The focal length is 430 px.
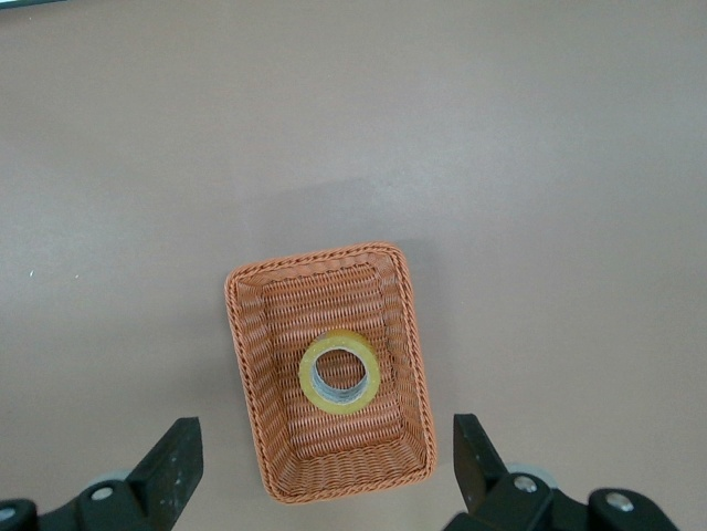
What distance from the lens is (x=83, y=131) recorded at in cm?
59.3

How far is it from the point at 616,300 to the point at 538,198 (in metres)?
0.19

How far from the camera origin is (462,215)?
0.61 meters

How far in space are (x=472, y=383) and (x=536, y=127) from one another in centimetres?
37.7

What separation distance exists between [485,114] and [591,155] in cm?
16.2

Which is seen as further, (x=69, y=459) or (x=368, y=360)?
(x=69, y=459)

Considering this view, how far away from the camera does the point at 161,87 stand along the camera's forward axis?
23.13 inches

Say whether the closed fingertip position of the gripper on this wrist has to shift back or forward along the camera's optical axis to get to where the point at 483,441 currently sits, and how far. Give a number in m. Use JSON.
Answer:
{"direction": "back", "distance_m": 0.036}

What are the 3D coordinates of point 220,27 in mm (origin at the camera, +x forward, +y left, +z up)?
(579, 186, 328)

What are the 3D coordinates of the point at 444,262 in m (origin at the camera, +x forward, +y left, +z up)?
(0.614, -0.127, 0.006)

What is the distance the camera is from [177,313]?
620 millimetres

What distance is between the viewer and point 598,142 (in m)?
0.60

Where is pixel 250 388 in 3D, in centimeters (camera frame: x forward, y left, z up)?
(56.6, 14.1, -16.1)

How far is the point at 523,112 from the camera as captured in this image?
0.59m

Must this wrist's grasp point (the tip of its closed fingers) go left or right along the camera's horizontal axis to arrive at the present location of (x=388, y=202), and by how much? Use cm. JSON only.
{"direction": "right", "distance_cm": 5.6}

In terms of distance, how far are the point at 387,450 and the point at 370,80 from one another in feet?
1.72

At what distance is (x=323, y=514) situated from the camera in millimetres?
638

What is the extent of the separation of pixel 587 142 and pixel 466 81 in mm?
190

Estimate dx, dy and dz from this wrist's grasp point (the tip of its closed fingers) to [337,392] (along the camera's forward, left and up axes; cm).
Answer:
(45.2, 1.6, -12.0)

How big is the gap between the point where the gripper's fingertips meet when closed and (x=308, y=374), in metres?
0.43

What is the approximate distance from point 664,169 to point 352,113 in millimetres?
448

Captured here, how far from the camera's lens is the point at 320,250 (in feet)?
1.86

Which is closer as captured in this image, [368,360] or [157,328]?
[368,360]

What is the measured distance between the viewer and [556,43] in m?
0.58
